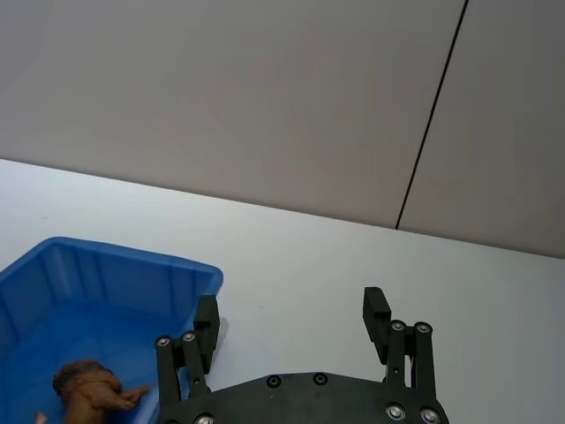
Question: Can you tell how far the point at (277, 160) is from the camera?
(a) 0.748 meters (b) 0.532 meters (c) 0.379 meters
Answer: (b) 0.532 meters

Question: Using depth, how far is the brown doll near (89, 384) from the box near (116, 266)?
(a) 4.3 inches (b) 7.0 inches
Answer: (a) 4.3 inches

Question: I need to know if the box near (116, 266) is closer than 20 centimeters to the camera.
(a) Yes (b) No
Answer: (b) No

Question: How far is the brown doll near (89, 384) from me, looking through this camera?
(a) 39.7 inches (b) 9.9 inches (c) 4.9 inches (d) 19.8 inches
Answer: (b) 9.9 inches

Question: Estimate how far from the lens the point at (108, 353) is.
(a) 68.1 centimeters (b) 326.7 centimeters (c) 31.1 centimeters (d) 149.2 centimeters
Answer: (c) 31.1 centimeters

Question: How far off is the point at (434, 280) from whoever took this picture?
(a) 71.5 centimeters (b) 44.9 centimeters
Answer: (b) 44.9 centimeters

